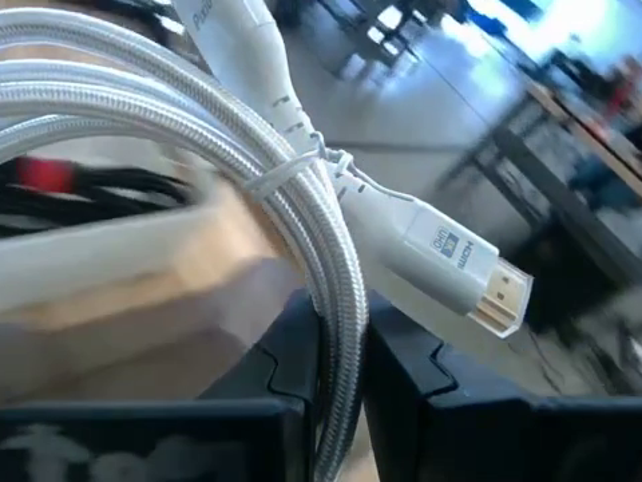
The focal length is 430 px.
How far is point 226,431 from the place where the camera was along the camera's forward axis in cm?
3.5

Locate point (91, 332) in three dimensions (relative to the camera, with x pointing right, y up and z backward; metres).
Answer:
(-0.150, -0.060, -0.277)

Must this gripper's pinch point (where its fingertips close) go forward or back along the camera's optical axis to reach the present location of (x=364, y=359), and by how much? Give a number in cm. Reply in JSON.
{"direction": "back", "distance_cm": 1.9}

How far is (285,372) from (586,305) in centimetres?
265.9

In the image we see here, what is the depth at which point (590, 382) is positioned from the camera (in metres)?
2.45

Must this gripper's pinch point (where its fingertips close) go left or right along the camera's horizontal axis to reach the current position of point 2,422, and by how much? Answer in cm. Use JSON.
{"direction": "left", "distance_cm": 3.2}

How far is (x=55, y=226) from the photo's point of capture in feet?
0.93

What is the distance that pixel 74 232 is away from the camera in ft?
0.76

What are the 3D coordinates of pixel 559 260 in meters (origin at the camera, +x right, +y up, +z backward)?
(1.272, -0.103, -2.372)

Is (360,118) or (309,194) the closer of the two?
(309,194)

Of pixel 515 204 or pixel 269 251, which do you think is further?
pixel 515 204

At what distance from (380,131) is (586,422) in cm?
320.3

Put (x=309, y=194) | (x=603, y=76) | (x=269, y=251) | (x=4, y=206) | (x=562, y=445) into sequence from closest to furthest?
(x=562, y=445) → (x=309, y=194) → (x=4, y=206) → (x=269, y=251) → (x=603, y=76)

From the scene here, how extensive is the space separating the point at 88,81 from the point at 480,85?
4.13 metres

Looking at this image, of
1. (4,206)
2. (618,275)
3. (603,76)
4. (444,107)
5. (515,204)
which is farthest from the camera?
(444,107)

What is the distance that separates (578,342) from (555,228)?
78.8 centimetres

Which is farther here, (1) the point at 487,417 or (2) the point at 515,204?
(2) the point at 515,204

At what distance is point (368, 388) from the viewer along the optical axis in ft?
0.32

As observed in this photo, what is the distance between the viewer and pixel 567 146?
276.5cm

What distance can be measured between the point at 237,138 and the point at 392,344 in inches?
2.01

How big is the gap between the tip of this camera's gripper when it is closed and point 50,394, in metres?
0.22

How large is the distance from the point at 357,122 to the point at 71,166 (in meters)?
2.87

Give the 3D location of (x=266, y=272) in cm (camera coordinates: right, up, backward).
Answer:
(-5.0, -2.9, -40.0)

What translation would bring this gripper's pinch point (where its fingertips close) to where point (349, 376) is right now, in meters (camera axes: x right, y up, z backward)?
(0.000, -0.010, 0.021)

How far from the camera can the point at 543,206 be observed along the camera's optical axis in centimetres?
286.2

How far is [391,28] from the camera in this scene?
142.57 inches

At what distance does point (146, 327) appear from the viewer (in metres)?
0.30
